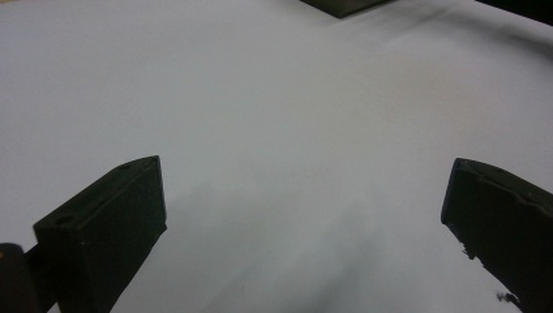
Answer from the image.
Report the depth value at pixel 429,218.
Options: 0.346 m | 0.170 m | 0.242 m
0.170 m
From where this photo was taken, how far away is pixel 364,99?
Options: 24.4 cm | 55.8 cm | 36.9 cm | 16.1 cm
24.4 cm
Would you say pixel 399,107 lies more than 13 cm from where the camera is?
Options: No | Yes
Yes
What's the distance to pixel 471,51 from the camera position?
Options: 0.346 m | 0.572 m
0.346 m
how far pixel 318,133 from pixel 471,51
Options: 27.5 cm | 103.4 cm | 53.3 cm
27.5 cm
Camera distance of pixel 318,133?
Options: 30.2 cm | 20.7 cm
20.7 cm
